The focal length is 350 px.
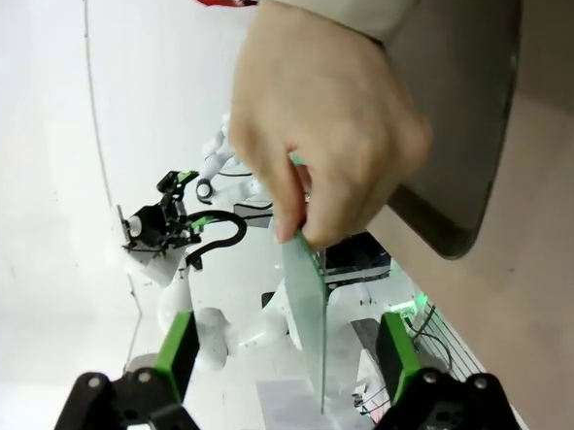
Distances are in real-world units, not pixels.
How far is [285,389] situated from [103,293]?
2.716 m

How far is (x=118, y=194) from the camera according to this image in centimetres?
289.6

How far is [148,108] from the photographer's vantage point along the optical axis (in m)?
2.673

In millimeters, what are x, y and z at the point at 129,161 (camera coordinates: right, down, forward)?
(-1373, -472, 2809)

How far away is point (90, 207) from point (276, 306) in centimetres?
259.1

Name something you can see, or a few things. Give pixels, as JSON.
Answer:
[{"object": "held PCB", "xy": [311, 312]}]

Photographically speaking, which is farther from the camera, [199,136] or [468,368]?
[199,136]

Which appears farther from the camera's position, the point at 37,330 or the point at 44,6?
the point at 37,330

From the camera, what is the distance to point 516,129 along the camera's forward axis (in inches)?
15.41

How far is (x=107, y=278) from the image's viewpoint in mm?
3178

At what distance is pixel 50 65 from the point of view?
2.301 m

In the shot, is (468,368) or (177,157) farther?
(177,157)

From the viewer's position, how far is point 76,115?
8.298ft

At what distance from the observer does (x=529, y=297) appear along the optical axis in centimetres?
39.0

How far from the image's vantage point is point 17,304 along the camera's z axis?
3.031m

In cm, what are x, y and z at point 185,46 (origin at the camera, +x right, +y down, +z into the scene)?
(-82.4, -139.2, 254.9)

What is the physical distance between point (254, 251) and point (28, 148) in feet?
8.031

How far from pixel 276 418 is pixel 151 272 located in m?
0.741
